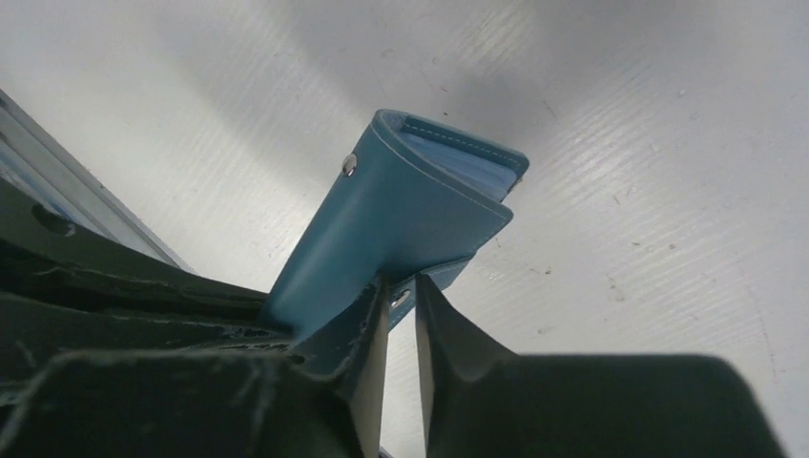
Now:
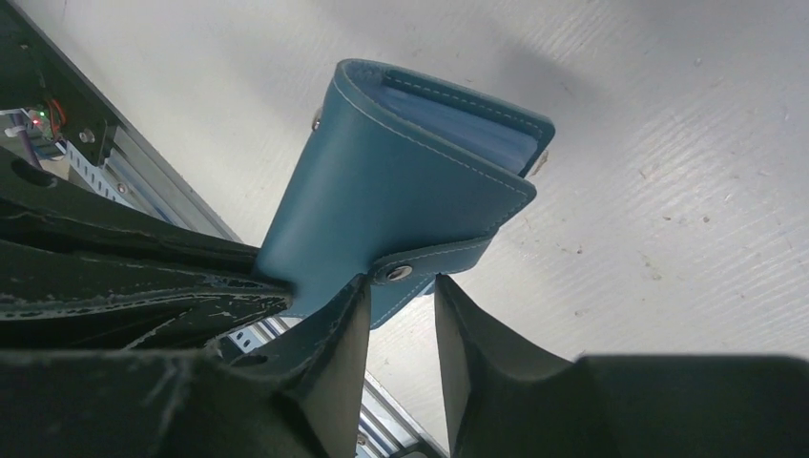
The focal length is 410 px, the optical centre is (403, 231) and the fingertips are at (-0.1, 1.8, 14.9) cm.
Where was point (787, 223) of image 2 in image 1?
[743, 253]
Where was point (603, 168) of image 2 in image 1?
[578, 192]
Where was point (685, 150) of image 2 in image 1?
[659, 179]
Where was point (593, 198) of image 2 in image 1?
[566, 222]
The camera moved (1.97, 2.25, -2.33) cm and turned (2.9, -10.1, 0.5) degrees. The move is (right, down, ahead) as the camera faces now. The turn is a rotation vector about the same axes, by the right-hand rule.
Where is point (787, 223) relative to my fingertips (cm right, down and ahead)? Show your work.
Match in image 1: (743, 253)
Lens distortion: small
With the camera's turn undone = (743, 253) rotated by (-2.9, 10.1, -0.5) degrees = (890, 276)
Shift in x = 890 - 787 = 103 px
Pixels from centre = 890 - 403 = 487 px
Depth = (focal length * move right - pixels from centre * move ahead) / shift = (410 * 1.97 - 487 * (-2.33)) / 103 = (807.7 - (-1134.71)) / 103 = 1942.41 / 103 = 18.9 cm
Right of the camera: about 18.0 cm
Down from the camera: about -0.3 cm
From the fingertips = (right, down, depth) - fingertips = (18.0, -0.3, 18.9) - (-0.1, 1.8, 14.9) = (18.1, -2.1, 4.0) cm
Between the fingers? no
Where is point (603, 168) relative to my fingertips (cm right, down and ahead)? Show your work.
Match in image 1: (578, 192)
Lens distortion: small
With the camera's turn undone = (578, 192) rotated by (-2.9, 10.1, -0.5) degrees = (670, 208)
Shift in x = 670 - 603 = 67 px
Pixels from centre = 670 - 403 = 267 px
Depth = (focal length * move right - pixels from centre * move ahead) / shift = (410 * 1.97 - 267 * (-2.33)) / 67 = (807.7 - (-622.11)) / 67 = 1429.81 / 67 = 21.3 cm
Right of the camera = (x - centre x) * depth / focal length = (603 - 403) * 21.3 / 410 = 10.4 cm
Down from the camera = (y - centre y) * depth / focal length = (168 - 231) * 21.3 / 410 = -3.3 cm
From the fingertips = (right, down, depth) - fingertips = (10.4, -3.3, 21.3) - (-0.1, 1.8, 14.9) = (10.5, -5.1, 6.4) cm
Between the fingers? no
